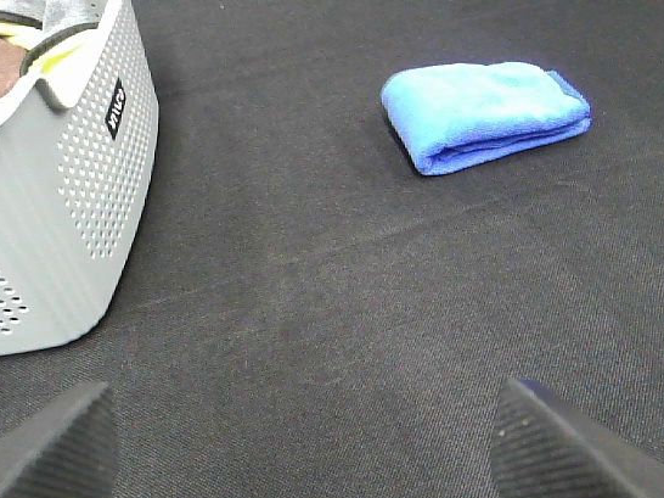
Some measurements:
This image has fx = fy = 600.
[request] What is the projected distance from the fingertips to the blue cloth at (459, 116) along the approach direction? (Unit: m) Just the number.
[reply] 0.417
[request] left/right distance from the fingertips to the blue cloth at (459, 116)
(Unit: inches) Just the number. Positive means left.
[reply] -5.4
